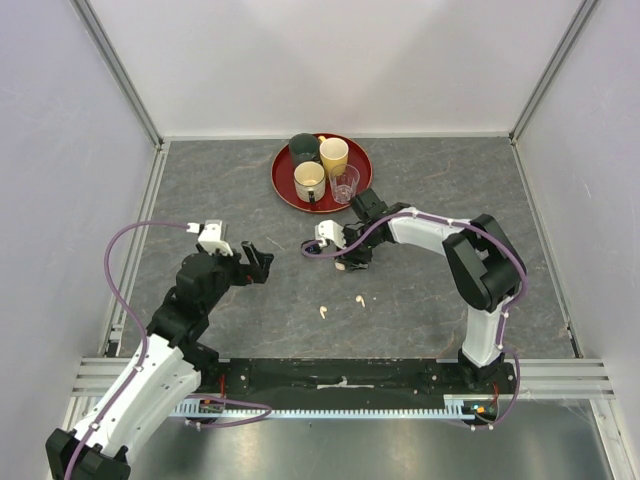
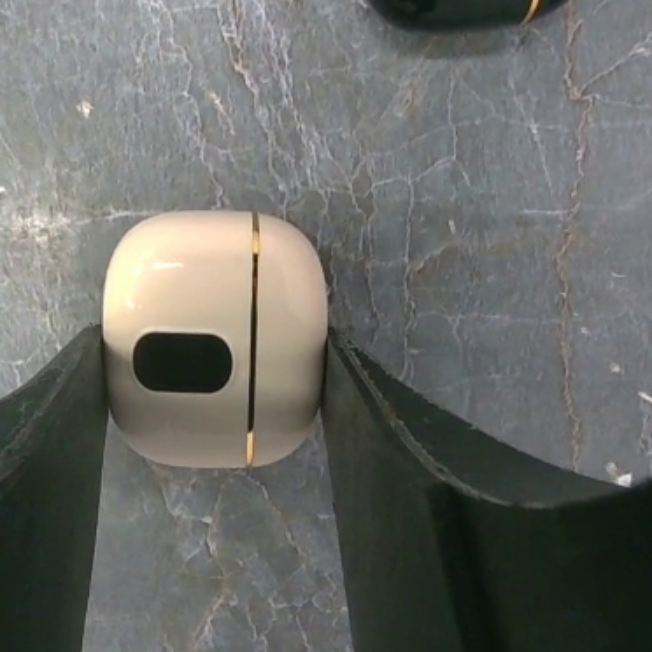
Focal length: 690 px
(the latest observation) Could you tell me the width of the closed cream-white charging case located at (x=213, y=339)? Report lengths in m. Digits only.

0.042

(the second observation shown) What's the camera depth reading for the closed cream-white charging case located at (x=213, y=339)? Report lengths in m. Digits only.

0.128

